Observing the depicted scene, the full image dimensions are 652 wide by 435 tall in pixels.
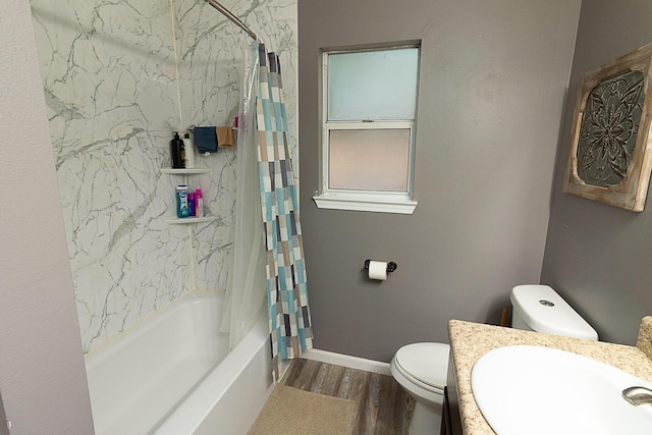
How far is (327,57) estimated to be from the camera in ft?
5.83

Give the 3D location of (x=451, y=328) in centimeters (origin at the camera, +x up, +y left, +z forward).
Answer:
(-36, -41, 101)

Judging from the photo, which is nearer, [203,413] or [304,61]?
[203,413]

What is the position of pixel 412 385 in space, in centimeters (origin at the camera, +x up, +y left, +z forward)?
(-76, -39, 139)

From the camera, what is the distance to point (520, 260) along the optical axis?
164 cm

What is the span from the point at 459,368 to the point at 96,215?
171 cm

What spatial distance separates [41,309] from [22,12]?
48 centimetres

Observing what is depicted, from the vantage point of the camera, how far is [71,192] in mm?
1413

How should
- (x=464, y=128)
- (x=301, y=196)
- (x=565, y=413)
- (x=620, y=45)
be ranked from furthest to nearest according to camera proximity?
1. (x=301, y=196)
2. (x=464, y=128)
3. (x=620, y=45)
4. (x=565, y=413)

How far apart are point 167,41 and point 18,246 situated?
1835mm

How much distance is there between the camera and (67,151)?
1393mm

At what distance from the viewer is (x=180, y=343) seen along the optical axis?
6.59 feet

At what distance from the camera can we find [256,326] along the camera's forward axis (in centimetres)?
180

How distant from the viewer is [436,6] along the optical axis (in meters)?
1.52

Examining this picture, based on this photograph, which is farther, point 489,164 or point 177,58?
point 177,58

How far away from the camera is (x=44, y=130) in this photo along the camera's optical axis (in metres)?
0.52

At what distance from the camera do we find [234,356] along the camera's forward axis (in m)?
1.55

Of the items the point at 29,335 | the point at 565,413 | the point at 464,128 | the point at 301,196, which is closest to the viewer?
the point at 29,335

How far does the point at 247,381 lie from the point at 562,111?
200cm

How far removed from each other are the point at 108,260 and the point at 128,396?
2.42 ft

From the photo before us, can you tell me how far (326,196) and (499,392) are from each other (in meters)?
1.32

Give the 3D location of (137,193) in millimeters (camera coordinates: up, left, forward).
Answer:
(138, 1069, 1748)
